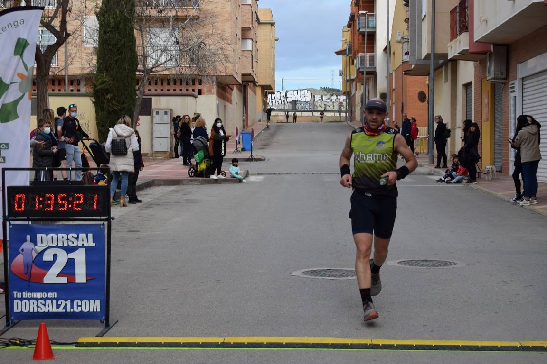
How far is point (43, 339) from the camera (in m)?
5.27
